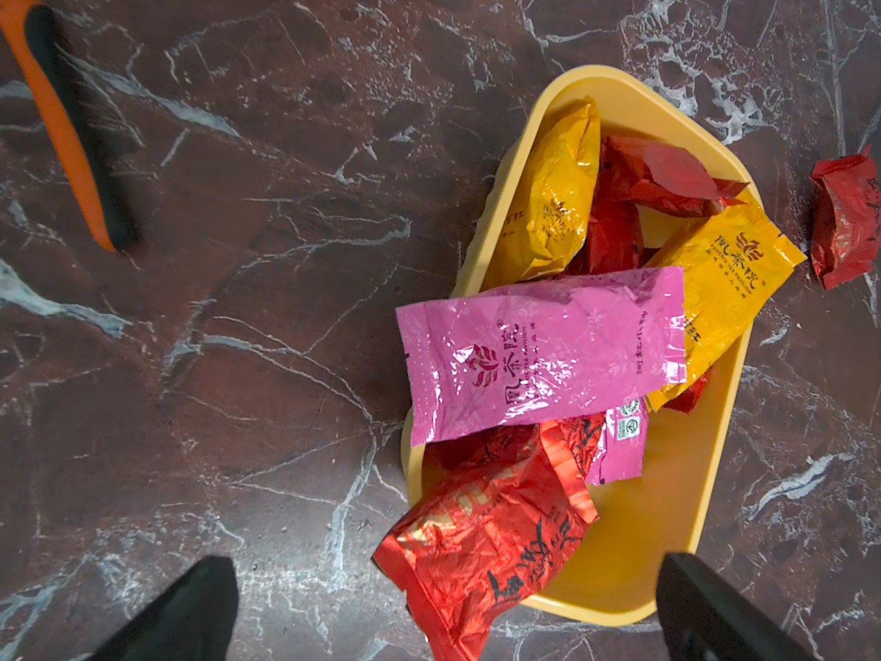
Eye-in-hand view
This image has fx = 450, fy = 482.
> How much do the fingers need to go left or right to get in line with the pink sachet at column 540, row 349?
3.7 cm to the right
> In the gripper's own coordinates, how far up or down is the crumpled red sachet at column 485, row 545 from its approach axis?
5.7 cm down
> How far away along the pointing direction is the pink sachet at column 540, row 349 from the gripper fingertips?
9.0 cm
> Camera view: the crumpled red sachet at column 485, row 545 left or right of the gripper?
right
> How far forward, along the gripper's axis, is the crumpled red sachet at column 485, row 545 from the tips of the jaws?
5.1 cm
